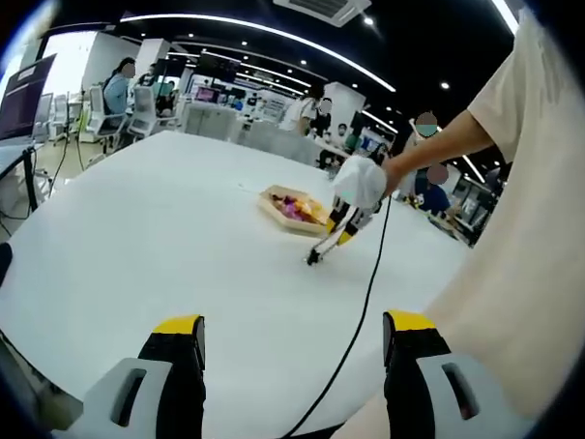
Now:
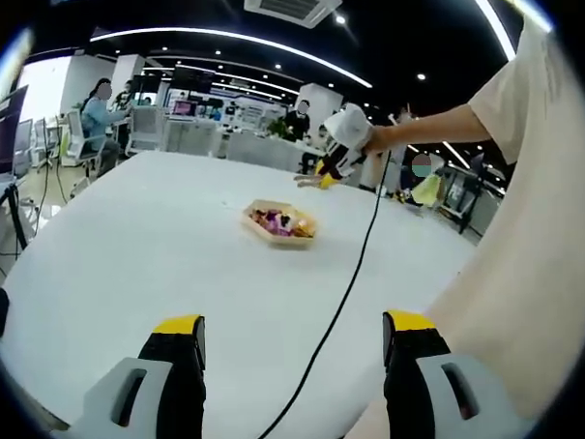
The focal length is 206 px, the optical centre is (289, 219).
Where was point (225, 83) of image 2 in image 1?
[249, 74]
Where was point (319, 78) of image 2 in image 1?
[343, 78]
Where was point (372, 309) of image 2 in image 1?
[378, 303]
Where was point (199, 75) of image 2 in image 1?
[224, 64]
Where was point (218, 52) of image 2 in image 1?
[244, 43]
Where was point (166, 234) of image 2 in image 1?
[181, 207]
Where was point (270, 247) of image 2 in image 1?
[284, 231]
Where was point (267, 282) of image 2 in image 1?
[277, 263]
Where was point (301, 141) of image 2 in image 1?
[320, 138]
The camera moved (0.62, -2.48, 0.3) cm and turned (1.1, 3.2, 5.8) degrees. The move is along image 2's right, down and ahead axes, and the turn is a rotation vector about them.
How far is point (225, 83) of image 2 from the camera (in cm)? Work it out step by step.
Match in image 1: (249, 74)
Lens distortion: too large to triangulate
Depth ≈ 481.1 cm
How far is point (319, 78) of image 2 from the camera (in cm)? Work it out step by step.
Match in image 1: (343, 78)
Lens distortion: too large to triangulate
Depth ≈ 437.0 cm
